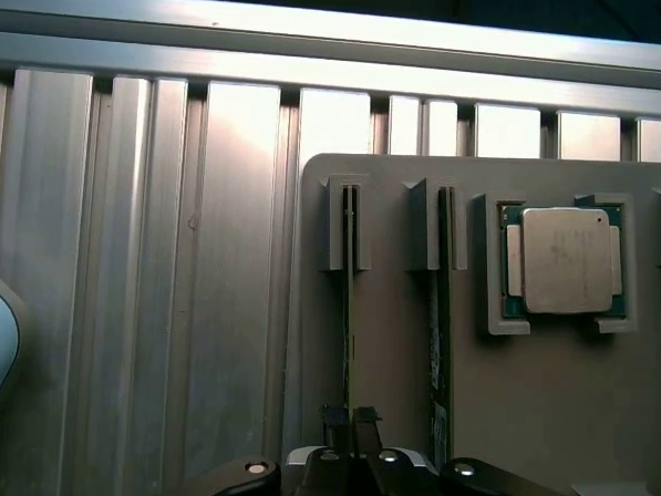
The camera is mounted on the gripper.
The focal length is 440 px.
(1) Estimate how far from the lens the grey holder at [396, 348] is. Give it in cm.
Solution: Roughly 18.0 cm.
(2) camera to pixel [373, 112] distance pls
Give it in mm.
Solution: Approximately 198 mm.
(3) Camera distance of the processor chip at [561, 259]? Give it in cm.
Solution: Looks like 17.3 cm.
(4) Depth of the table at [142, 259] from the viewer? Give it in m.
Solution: The table at [142, 259] sits about 0.182 m away.
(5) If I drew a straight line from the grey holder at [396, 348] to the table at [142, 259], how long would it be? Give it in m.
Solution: It's about 0.113 m.
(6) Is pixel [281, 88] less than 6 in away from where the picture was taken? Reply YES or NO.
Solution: NO.
